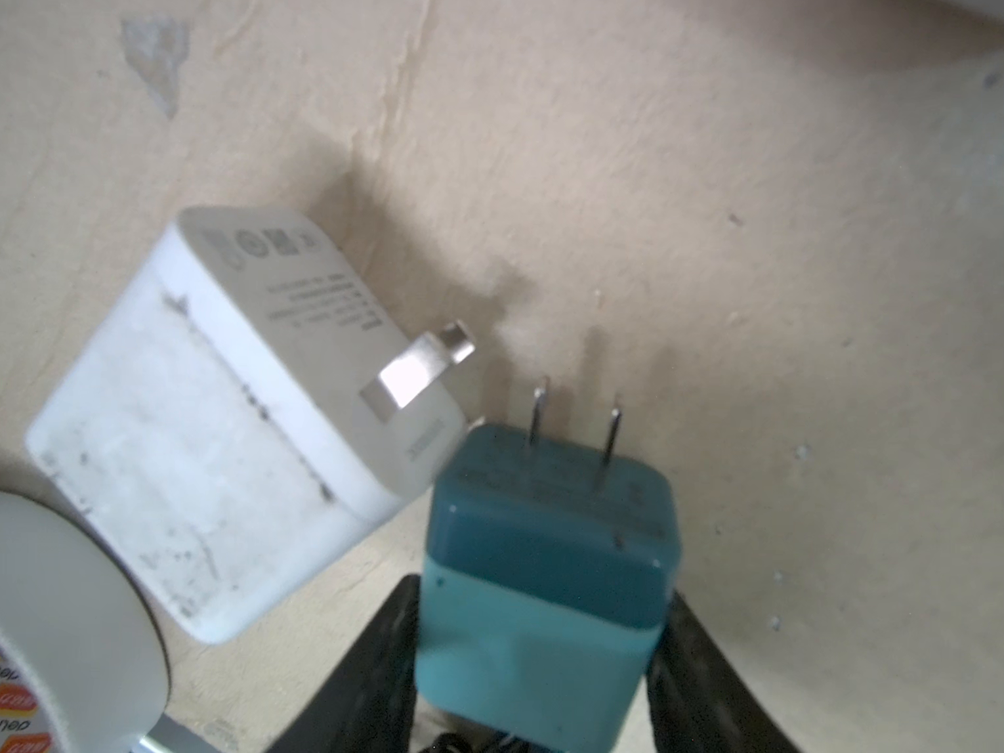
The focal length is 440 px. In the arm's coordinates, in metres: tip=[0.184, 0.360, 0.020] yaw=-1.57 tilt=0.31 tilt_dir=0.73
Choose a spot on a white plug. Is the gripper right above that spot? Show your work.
White plug: at (228, 439)
Going straight down, the gripper lands at: (529, 607)
Offset right in the image ≈ -0.042 m
Offset up in the image ≈ 0.043 m
Image right, in the arm's axes = (cos(yaw), sin(yaw)) = (cos(-1.57), sin(-1.57)) = (0.001, -1.000)
Image up, in the arm's axes = (-sin(yaw), cos(yaw)) = (1.000, 0.001)
Move = offset right × image right + offset up × image up = -0.042 × (0.001, -1.000) + 0.043 × (1.000, 0.001) = (0.043, 0.042) m
Goal = tip + move = (0.184, 0.360) + (0.043, 0.042) = (0.227, 0.402) m
Length of the move = √(0.043² + 0.042²) = 0.060 m
Lined up (within 0.02 m)? 0.060 ≥ 0.02, so no
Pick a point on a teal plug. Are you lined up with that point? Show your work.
Teal plug: at (552, 560)
Going straight down, the gripper lands at: (529, 607)
Offset right in the image ≈ 0.008 m
Offset up in the image ≈ 0.026 m
Image right, in the arm's axes = (cos(yaw), sin(yaw)) = (cos(-1.57), sin(-1.57)) = (0.001, -1.000)
Image up, in the arm's axes = (-sin(yaw), cos(yaw)) = (1.000, 0.001)
Move = offset right × image right + offset up × image up = 0.008 × (0.001, -1.000) + 0.026 × (1.000, 0.001) = (0.026, -0.008) m
Goal = tip + move = (0.184, 0.360) + (0.026, -0.008) = (0.210, 0.352) m
Length of the move = √(0.026² + (-0.008)²) = 0.027 m
Lined up (within 0.02 m)? 0.027 ≥ 0.02, so no
